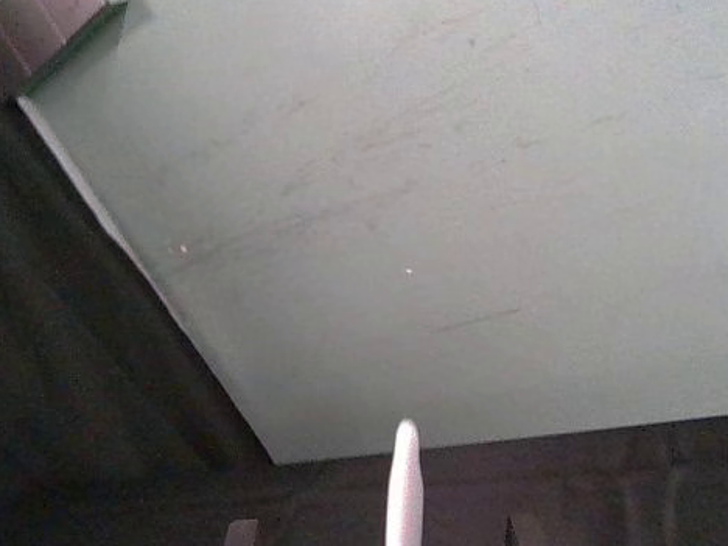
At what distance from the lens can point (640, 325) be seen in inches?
27.94

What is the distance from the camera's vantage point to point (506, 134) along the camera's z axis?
66.2cm

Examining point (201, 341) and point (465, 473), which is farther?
point (201, 341)

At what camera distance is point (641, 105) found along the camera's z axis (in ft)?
1.976

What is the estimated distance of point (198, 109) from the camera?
783 millimetres

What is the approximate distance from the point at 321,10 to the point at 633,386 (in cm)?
56.9

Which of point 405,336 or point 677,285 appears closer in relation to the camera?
point 677,285

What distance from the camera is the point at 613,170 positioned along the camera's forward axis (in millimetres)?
639

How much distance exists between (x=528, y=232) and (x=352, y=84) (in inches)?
10.15

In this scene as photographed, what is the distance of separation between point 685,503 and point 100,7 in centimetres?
75.3

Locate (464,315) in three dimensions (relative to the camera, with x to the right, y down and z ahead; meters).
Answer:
(0.128, 0.055, 0.789)

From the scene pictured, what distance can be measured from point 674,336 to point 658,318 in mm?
29

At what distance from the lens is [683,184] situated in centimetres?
62.1

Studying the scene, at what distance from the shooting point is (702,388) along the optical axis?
72.0cm

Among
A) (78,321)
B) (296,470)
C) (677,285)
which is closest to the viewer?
(296,470)

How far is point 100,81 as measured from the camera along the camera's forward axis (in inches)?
32.09

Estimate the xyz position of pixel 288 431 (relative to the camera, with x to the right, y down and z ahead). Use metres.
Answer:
(-0.129, 0.272, 1.031)

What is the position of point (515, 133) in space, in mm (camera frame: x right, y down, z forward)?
(158, -146, 657)

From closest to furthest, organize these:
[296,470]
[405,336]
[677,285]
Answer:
1. [296,470]
2. [677,285]
3. [405,336]

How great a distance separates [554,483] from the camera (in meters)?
0.393

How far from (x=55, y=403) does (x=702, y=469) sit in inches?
33.69

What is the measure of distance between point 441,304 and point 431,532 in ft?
1.345

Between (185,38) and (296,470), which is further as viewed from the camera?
(185,38)
